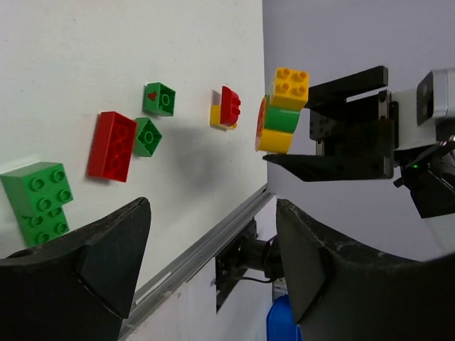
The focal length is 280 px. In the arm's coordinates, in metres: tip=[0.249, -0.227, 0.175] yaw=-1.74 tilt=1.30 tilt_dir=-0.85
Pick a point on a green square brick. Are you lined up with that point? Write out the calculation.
Green square brick: pixel (37, 187)
Going straight down, the gripper lands at: (51, 192)
Gap right in the picture ≈ -0.010 m
Gap up in the picture ≈ 0.004 m
Picture right, in the arm's axes = (cos(yaw), sin(yaw)) = (cos(-1.74), sin(-1.74)) = (-0.168, -0.986)
Picture up, in the arm's axes = (-sin(yaw), cos(yaw)) = (0.986, -0.168)
Move = gap right × picture right + gap up × picture up = -0.010 × (-0.168, -0.986) + 0.004 × (0.986, -0.168) = (0.006, 0.009) m
Target = tip + move = (0.249, -0.227) + (0.006, 0.009) = (0.255, -0.218) m
Length of the move = √(0.006² + 0.009²) = 0.011 m
Lined up (within 0.02 m)? 0.011 < 0.02, so yes
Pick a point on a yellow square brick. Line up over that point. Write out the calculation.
Yellow square brick: pixel (291, 83)
Going straight down, the gripper lands at: (51, 192)
Gap right in the picture ≈ 0.132 m
Gap up in the picture ≈ 0.095 m
Picture right, in the arm's axes = (cos(yaw), sin(yaw)) = (cos(-1.74), sin(-1.74)) = (-0.168, -0.986)
Picture up, in the arm's axes = (-sin(yaw), cos(yaw)) = (0.986, -0.168)
Move = gap right × picture right + gap up × picture up = 0.132 × (-0.168, -0.986) + 0.095 × (0.986, -0.168) = (0.071, -0.146) m
Target = tip + move = (0.249, -0.227) + (0.071, -0.146) = (0.320, -0.373) m
Length of the move = √(0.071² + (-0.146)²) = 0.162 m
Lined up to begin with (within 0.02 m)? 0.162 ≥ 0.02, so no
